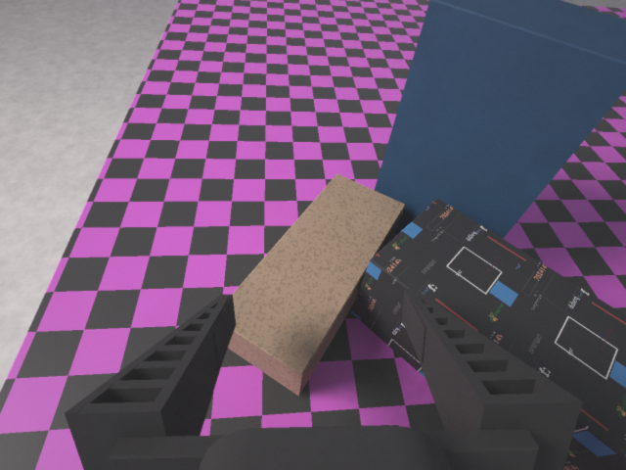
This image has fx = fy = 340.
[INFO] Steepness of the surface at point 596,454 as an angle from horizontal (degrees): 90°
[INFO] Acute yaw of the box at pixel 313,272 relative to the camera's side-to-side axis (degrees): 59°
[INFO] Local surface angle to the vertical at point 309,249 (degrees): 90°
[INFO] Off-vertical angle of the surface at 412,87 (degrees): 0°
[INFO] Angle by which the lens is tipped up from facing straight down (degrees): 39°
